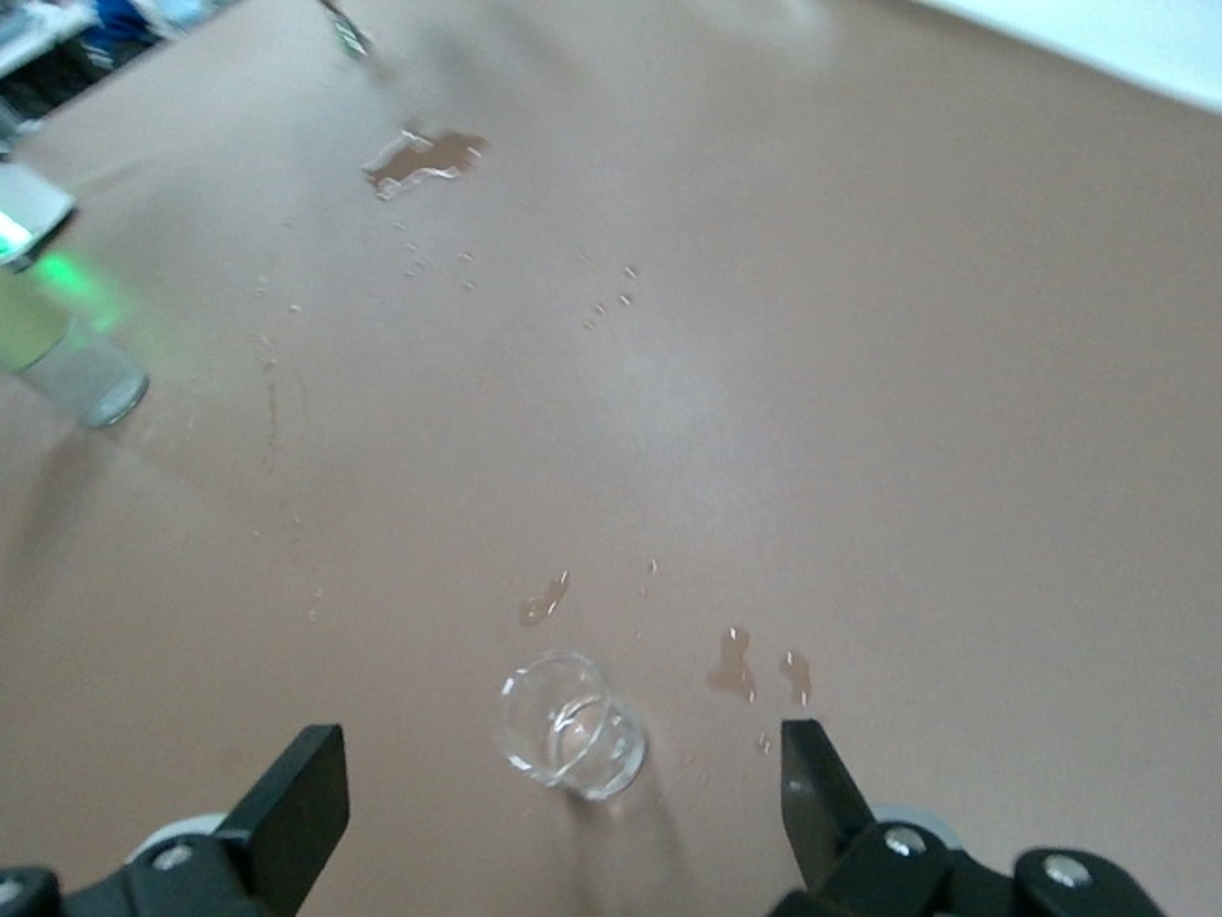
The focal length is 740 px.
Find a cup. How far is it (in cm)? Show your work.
Pixel: (569, 734)
Endpoints: (522, 768), (612, 695)
Size in the image = √((612 - 522)² + (768 - 695)²) = 116 px
Real size ≈ 5.5 cm
Depth = focal length · real size / size in the image = 740 · 5.5 / 116 = 35.1 cm
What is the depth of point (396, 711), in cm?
39.7
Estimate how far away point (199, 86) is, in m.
1.254
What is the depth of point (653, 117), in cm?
65.0
